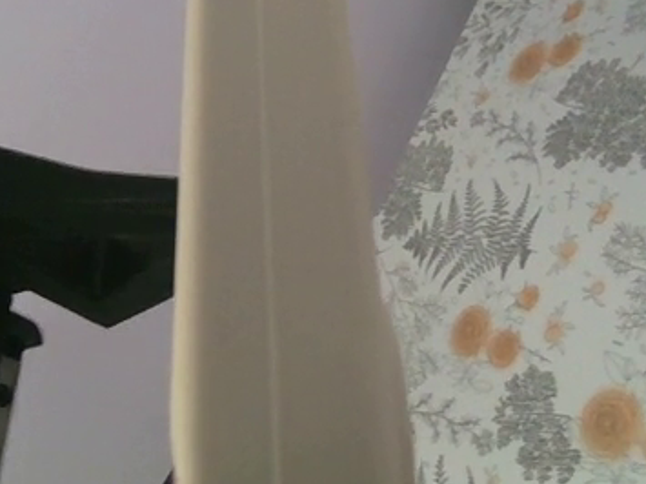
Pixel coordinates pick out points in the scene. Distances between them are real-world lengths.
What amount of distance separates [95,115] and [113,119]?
0.017 metres

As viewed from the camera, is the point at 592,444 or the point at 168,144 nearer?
the point at 592,444

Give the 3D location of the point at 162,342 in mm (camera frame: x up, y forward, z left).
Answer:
(-100, 779, 161)

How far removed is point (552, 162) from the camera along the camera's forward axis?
1.956ft

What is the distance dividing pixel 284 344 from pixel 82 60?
0.684m

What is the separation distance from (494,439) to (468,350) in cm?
7.5

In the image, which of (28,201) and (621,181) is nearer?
(28,201)

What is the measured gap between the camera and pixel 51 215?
14.7 centimetres

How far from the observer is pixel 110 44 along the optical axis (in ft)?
2.284

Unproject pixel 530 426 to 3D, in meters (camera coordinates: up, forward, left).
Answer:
(-0.117, 0.515, -0.132)

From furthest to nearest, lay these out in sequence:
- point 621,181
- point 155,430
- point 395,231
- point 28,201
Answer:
point 155,430, point 395,231, point 621,181, point 28,201

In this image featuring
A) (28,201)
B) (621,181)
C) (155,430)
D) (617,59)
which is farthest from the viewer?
(155,430)

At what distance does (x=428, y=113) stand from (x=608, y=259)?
30.0 cm

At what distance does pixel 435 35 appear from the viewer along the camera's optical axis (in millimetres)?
830

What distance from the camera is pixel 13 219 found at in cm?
14.9

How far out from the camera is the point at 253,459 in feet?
0.194

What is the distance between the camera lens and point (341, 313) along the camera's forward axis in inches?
2.60

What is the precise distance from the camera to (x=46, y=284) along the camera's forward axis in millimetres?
178

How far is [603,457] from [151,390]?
0.463m

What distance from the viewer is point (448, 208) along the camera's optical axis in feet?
2.235

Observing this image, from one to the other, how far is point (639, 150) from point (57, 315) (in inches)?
20.55

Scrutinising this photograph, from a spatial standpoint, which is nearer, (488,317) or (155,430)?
(488,317)

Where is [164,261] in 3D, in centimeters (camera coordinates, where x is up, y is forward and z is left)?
(-0.4, 17.0, 3.5)
